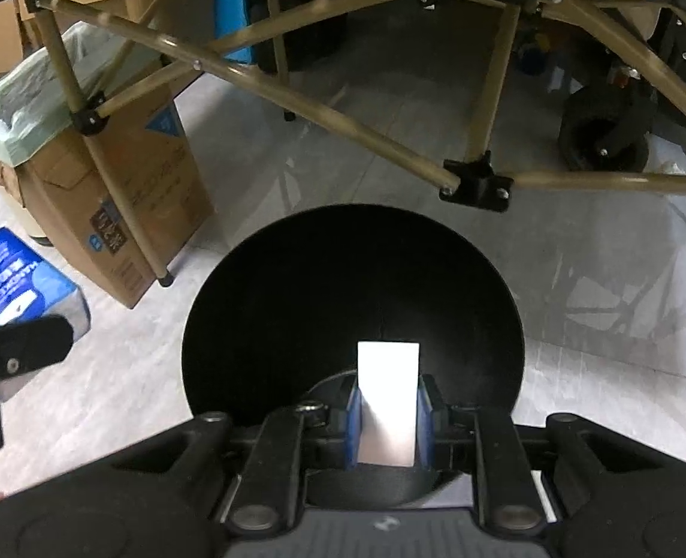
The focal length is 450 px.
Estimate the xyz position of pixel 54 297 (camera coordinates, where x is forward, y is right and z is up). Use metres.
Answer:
(0.146, -0.112, -0.007)

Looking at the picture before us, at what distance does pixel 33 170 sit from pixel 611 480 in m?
0.532

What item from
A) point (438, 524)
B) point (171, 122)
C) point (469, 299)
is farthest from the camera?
point (171, 122)

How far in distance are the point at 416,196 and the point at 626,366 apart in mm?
423

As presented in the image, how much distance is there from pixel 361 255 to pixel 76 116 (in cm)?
33.6

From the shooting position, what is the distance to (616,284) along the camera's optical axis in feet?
1.938

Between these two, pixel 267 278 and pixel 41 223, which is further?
pixel 41 223

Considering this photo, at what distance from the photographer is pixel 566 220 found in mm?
668

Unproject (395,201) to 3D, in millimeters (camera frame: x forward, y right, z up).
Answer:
(713, 84, 125)

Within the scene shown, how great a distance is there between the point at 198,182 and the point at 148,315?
0.714 ft

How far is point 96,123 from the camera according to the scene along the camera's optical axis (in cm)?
39.1

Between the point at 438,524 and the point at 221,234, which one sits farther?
the point at 221,234

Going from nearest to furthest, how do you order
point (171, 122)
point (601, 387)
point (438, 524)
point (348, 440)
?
1. point (438, 524)
2. point (348, 440)
3. point (601, 387)
4. point (171, 122)

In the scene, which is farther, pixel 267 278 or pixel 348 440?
pixel 267 278

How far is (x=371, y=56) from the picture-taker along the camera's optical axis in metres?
1.007

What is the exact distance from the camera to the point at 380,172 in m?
0.756

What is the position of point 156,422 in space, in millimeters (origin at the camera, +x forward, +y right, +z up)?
(527, -247, -184)

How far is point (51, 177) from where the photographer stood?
416 mm

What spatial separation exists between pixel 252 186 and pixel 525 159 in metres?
0.497

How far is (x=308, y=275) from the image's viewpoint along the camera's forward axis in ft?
1.213

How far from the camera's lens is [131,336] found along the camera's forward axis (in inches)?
23.72

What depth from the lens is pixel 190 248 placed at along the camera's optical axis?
690mm

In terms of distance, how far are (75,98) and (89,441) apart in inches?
16.93
